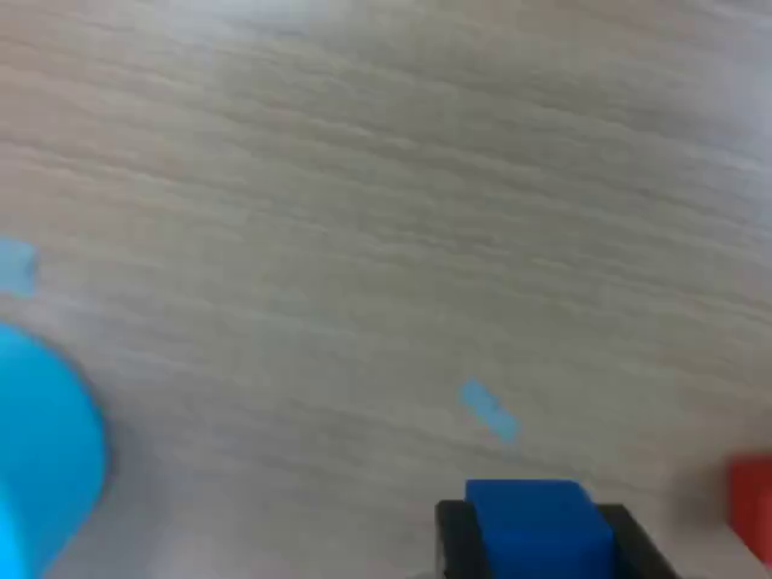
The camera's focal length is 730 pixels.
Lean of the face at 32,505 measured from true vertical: 10 degrees
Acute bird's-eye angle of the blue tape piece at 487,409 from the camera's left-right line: 46 degrees
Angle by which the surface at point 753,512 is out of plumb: 1 degree
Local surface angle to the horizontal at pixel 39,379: 82 degrees
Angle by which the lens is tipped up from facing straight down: 15 degrees
